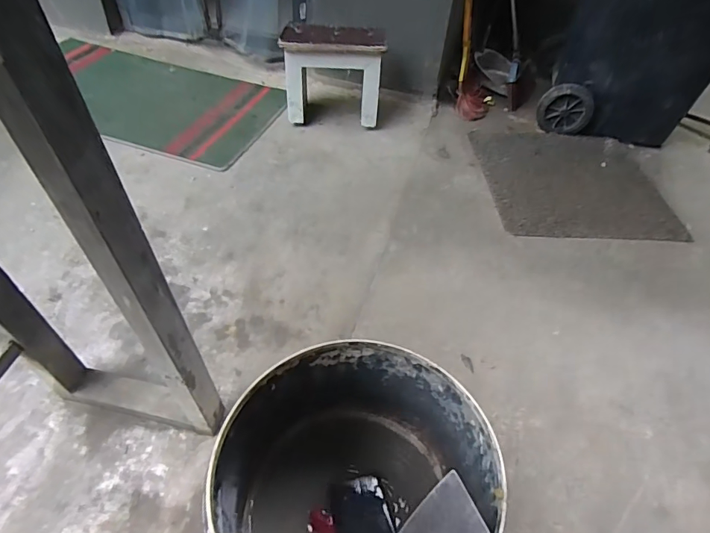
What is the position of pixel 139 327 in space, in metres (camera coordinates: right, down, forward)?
(-0.270, 0.076, 0.572)

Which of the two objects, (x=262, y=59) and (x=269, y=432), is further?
(x=262, y=59)

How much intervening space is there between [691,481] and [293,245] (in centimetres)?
94.1

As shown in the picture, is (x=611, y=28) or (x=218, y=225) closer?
(x=218, y=225)

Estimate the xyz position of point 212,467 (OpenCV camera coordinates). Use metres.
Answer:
(-0.146, 0.207, 0.468)

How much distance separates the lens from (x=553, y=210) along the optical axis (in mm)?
1291

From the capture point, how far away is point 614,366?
97.9cm

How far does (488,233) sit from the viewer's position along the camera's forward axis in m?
1.225

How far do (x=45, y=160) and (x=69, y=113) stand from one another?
45mm

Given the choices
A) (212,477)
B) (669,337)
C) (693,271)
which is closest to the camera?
(212,477)

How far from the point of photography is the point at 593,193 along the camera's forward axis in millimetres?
1357

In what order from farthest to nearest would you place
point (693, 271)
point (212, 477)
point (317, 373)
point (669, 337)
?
point (693, 271), point (669, 337), point (317, 373), point (212, 477)

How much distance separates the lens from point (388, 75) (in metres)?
1.618

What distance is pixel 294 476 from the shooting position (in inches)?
25.95

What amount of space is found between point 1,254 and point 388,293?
2.958 feet

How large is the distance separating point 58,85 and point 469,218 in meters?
1.048

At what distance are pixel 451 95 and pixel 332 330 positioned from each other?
1061mm

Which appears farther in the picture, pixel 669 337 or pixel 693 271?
pixel 693 271

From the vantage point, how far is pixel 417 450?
68.2 centimetres

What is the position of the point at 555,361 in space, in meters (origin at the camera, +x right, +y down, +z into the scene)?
(0.432, 0.205, 0.983)

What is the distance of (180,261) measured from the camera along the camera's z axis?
44.01 inches

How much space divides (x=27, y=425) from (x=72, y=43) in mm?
1486

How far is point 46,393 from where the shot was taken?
873 mm
